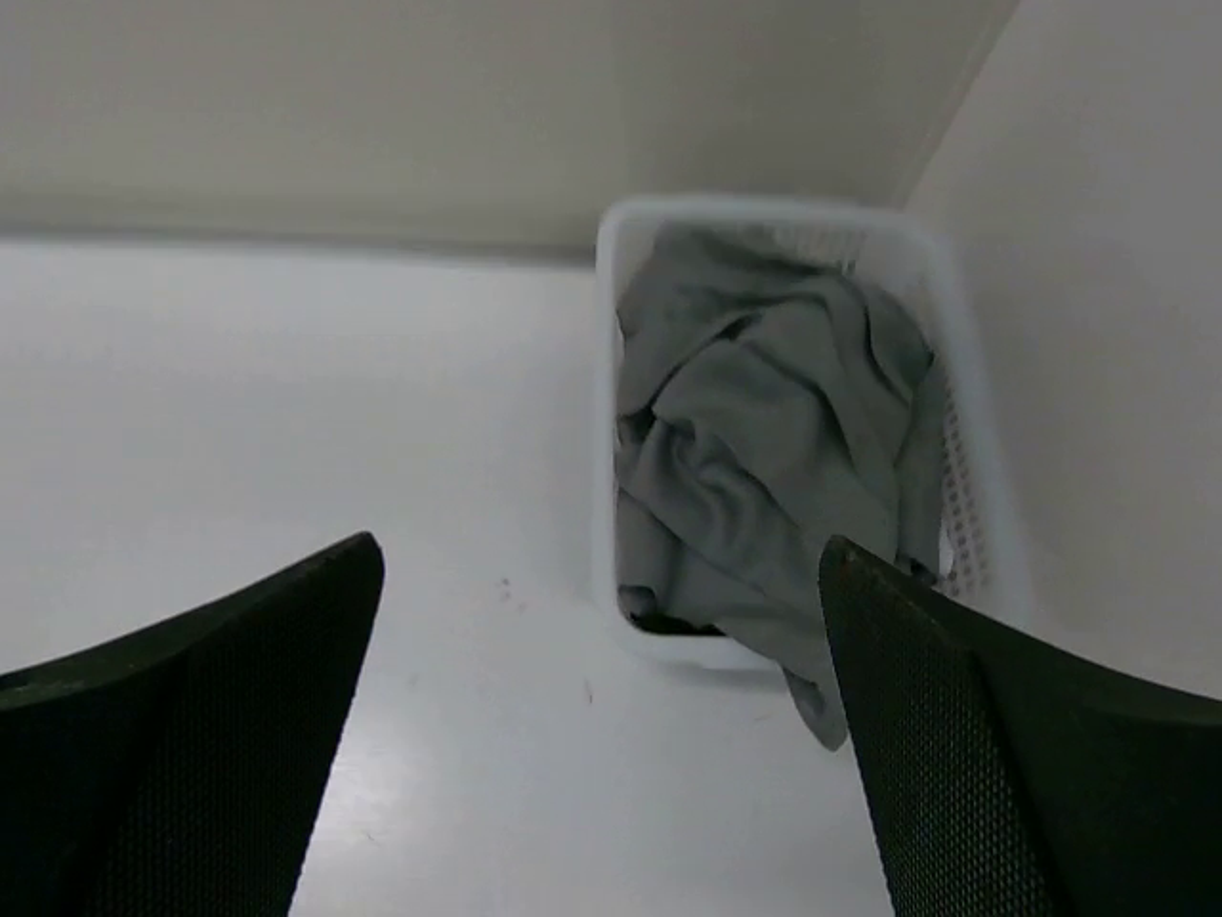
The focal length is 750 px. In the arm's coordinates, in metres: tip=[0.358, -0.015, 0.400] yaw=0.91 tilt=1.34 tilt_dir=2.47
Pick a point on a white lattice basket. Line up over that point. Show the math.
White lattice basket: pixel (602, 383)
Spot straight below the gripper: (580, 746)
Error right in the picture ≈ 0.005 m
Error up in the picture ≈ 0.215 m
Picture right, in the arm's axes = (cos(yaw), sin(yaw)) = (cos(0.91), sin(0.91)) = (0.614, 0.790)
Picture up, in the arm's axes = (-sin(yaw), cos(yaw)) = (-0.790, 0.614)
Move = error right × picture right + error up × picture up = 0.005 × (0.614, 0.790) + 0.215 × (-0.790, 0.614) = (-0.167, 0.136) m
Goal = tip + move = (0.358, -0.015) + (-0.167, 0.136) = (0.191, 0.121) m
Length of the move = √((-0.167)² + 0.136²) = 0.215 m
Lined up before the move (within 0.02 m)? 0.215 ≥ 0.02, so no
